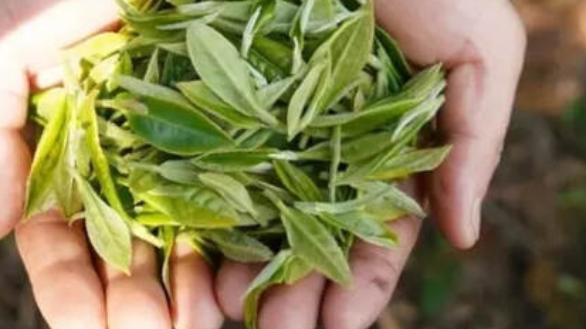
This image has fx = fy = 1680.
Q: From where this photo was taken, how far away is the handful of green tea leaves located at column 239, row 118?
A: 51.9 centimetres
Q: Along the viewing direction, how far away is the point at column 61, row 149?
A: 52.5 centimetres
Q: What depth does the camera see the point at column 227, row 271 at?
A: 53.6 centimetres
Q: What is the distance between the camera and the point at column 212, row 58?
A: 51.8 centimetres
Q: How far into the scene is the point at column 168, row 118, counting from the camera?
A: 51.4 centimetres
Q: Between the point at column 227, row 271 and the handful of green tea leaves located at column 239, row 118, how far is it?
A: 5.3 centimetres
